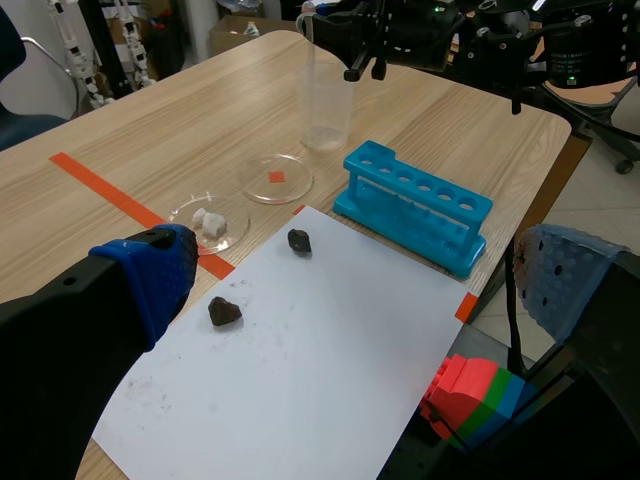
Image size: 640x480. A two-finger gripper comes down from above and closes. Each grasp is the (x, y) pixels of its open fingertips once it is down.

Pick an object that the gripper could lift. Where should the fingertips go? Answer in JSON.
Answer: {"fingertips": [[193, 305], [258, 324]]}

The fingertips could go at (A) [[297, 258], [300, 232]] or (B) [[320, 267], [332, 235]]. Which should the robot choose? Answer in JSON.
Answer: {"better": "A", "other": "misses"}

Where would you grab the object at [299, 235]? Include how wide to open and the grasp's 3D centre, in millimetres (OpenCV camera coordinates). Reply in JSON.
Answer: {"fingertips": [[281, 242], [317, 245]], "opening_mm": 39, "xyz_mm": [-25, -3, 418]}

